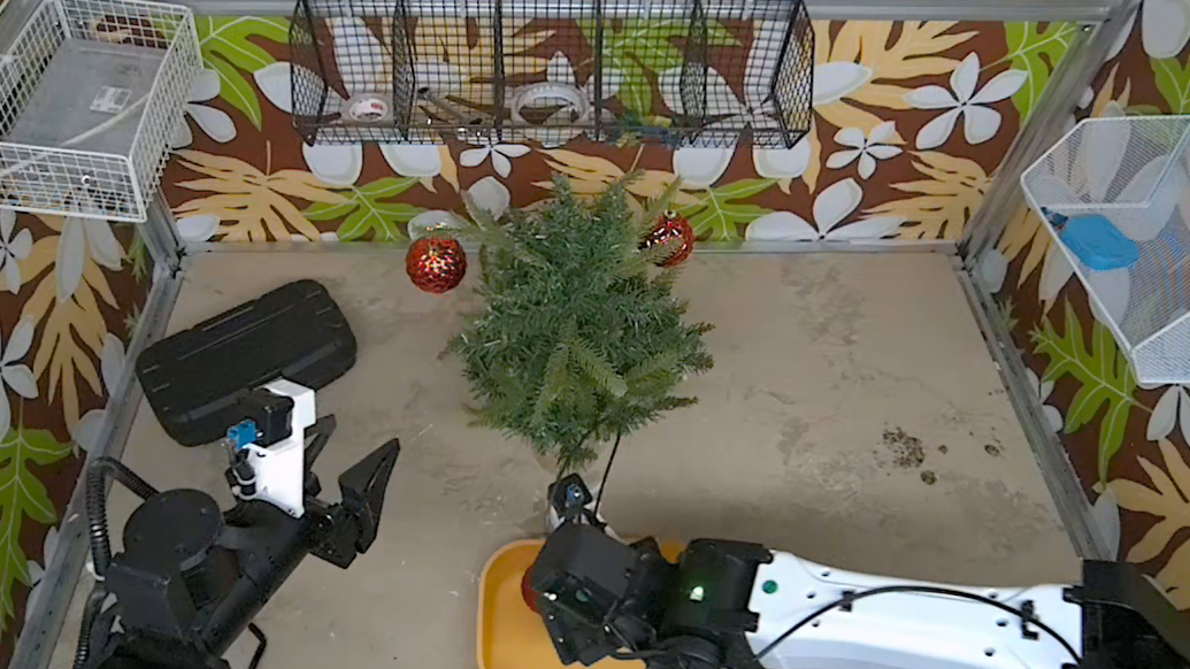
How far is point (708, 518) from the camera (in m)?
0.961
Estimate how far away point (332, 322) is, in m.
1.074
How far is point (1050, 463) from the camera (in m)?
1.042
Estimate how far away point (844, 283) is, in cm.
119.6
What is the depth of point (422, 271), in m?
0.759
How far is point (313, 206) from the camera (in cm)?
121.9
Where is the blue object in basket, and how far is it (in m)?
(1102, 243), 0.870 m
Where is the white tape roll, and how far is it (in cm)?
(549, 101), 100.2 cm
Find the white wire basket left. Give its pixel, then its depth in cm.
(68, 106), 87.2 cm
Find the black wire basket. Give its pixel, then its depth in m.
(402, 48), 0.981 m
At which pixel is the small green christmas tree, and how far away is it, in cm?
(573, 335), 77.3 cm
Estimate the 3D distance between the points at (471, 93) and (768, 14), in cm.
35.2
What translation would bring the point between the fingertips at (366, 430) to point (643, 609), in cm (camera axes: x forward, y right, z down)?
-9.6, 21.4, 11.5
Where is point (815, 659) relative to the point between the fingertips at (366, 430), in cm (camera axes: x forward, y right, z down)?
-17.1, 30.9, 12.0
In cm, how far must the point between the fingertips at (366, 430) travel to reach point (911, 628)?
41.7
